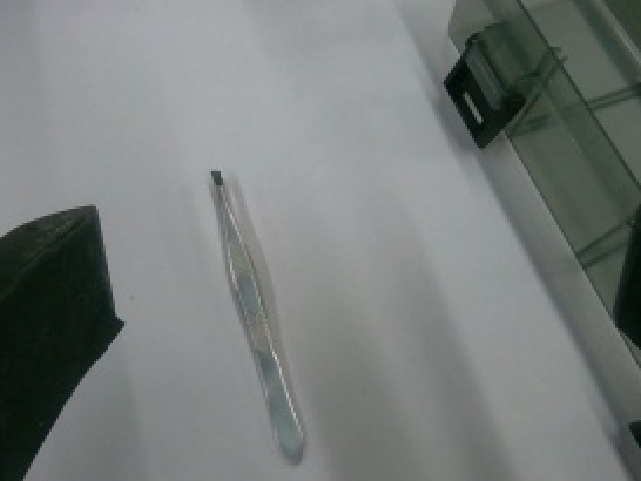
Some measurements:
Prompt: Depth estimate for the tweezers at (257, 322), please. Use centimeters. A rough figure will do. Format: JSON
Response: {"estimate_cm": 15}

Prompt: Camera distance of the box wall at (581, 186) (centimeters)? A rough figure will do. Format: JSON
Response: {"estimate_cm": 14}

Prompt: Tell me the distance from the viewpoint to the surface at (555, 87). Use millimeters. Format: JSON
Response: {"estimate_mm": 135}

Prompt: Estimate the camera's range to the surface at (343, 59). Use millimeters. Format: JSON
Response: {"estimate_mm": 182}

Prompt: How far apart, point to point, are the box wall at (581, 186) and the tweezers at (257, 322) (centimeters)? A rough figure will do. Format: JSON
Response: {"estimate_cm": 10}

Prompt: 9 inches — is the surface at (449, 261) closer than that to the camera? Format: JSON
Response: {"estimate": true}

